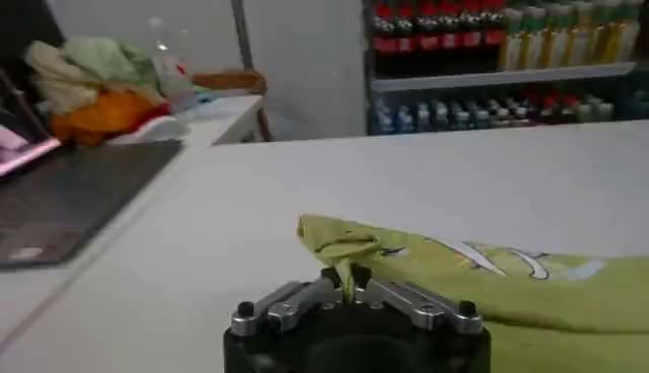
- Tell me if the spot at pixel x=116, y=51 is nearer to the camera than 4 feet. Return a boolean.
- true
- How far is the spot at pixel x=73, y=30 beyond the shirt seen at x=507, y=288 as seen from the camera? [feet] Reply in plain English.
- The gap is 5.2 feet.
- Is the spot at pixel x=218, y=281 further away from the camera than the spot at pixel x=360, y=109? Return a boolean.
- false
